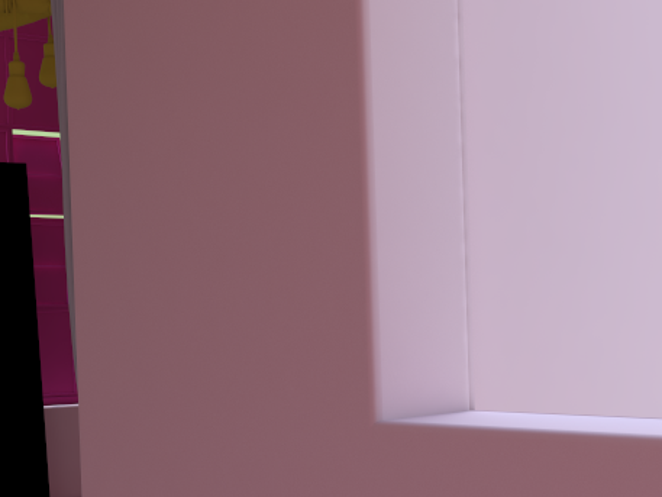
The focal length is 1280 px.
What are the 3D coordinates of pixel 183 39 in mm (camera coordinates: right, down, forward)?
(-336, -476, 3049)

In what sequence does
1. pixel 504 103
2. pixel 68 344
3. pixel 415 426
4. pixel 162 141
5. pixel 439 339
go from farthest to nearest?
pixel 68 344 → pixel 162 141 → pixel 504 103 → pixel 439 339 → pixel 415 426

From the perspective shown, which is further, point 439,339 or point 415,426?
point 439,339

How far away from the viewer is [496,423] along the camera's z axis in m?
2.19

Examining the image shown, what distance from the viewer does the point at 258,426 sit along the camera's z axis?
2.75 m

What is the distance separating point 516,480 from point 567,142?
39.5 inches

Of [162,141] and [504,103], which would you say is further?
[162,141]

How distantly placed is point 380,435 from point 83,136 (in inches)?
59.9

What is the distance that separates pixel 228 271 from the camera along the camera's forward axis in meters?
2.86

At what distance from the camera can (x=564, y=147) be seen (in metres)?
2.81

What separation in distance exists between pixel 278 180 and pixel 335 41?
33cm

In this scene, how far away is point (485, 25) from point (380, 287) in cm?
65

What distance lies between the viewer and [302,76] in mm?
2616

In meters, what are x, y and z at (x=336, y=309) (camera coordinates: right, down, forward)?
(0.01, 0.12, 2.50)

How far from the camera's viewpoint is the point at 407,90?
249cm

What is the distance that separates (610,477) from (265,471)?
102 centimetres

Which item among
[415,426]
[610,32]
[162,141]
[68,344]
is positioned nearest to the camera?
[415,426]

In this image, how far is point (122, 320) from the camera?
3326 millimetres

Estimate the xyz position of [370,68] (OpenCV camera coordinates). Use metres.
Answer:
(0.08, -0.33, 2.45)

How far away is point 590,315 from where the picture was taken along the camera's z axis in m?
2.83

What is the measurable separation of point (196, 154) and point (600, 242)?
0.94 metres

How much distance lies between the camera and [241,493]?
281cm

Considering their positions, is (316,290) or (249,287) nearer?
(316,290)
